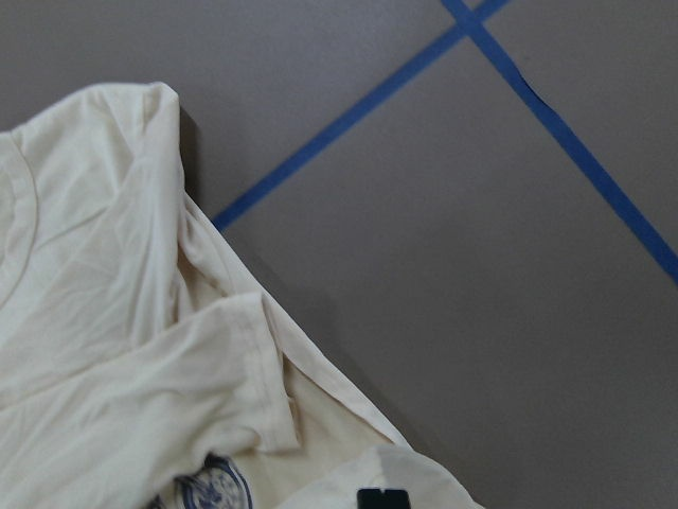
The spot at pixel (x=123, y=473) and the spot at pixel (x=441, y=475) differ in depth, and the closer of them is the spot at pixel (x=441, y=475).
The distance between the camera and the spot at pixel (x=337, y=108) comes out to 30 cm.
Checking the spot at pixel (x=31, y=109) against the spot at pixel (x=371, y=123), the farther from the camera turns out to be the spot at pixel (x=31, y=109).
From the look of it, the spot at pixel (x=155, y=225) is 30 cm from the camera.
Measured from the camera, the spot at pixel (x=586, y=58) is 28 cm away.
